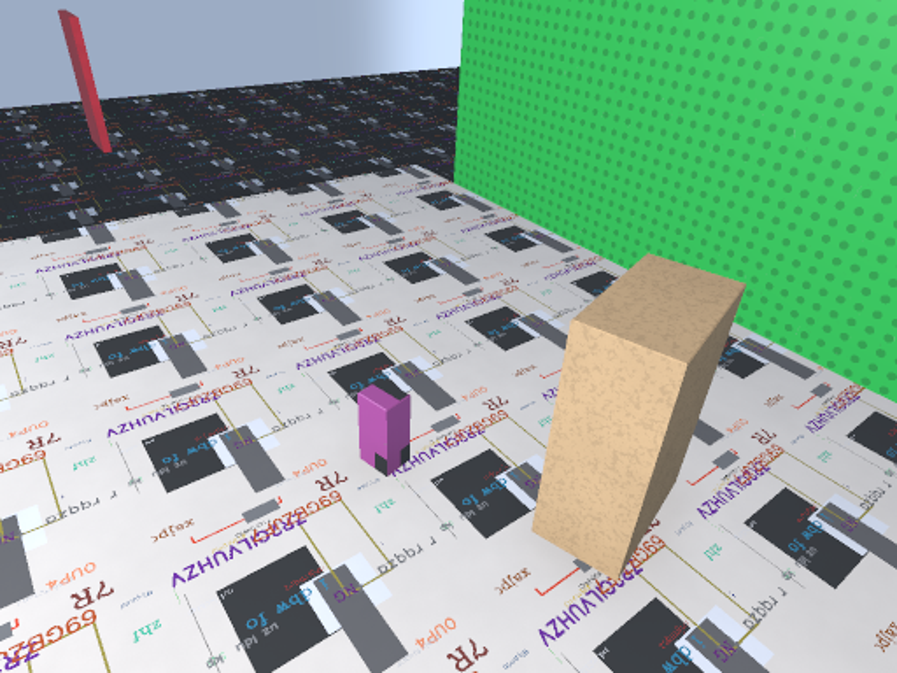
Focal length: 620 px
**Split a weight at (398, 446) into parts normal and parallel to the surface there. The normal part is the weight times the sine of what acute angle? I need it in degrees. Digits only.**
0

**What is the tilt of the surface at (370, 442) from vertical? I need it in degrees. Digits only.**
0

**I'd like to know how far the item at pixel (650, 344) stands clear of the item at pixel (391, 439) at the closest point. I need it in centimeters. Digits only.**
10.6

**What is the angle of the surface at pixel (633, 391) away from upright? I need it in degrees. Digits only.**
0

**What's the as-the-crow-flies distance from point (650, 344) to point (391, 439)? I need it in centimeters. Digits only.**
20.2

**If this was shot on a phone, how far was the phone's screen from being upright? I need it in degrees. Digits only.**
33

